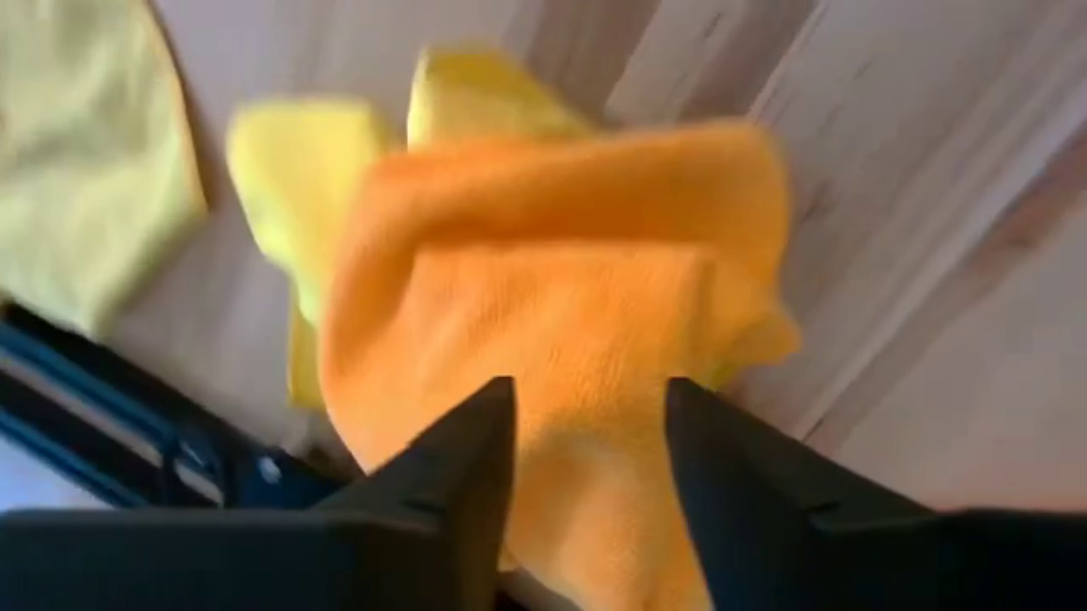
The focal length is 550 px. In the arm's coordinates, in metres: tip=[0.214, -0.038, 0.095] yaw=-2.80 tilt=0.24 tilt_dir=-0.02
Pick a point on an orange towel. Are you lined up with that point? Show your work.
Orange towel: at (561, 323)
Spot straight below the gripper: (610, 368)
Gap right in the picture ≈ -0.013 m
Gap up in the picture ≈ 0.009 m
Picture right, in the arm's axes = (cos(yaw), sin(yaw)) = (cos(-2.80), sin(-2.80)) = (-0.942, -0.335)
Picture up, in the arm's axes = (-sin(yaw), cos(yaw)) = (0.335, -0.942)
Move = gap right × picture right + gap up × picture up = -0.013 × (-0.942, -0.335) + 0.009 × (0.335, -0.942) = (0.015, -0.004) m
Target = tip + move = (0.214, -0.038) + (0.015, -0.004) = (0.229, -0.042) m
Length of the move = √(0.015² + (-0.004)²) = 0.016 m
Lined up (within 0.02 m)? 0.016 < 0.02, so yes
